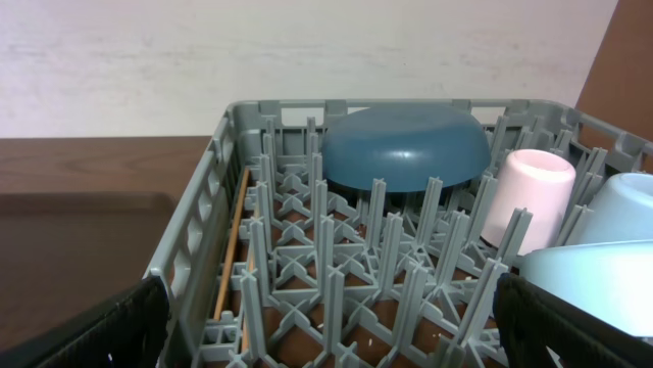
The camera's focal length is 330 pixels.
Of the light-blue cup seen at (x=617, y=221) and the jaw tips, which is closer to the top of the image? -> The light-blue cup seen at (x=617, y=221)
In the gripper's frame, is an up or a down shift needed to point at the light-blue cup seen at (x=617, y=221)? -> down
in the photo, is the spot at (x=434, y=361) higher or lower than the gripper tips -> Lower
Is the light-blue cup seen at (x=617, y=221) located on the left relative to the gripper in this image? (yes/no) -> No
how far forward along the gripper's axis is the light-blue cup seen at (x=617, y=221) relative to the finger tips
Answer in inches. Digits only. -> 6.4
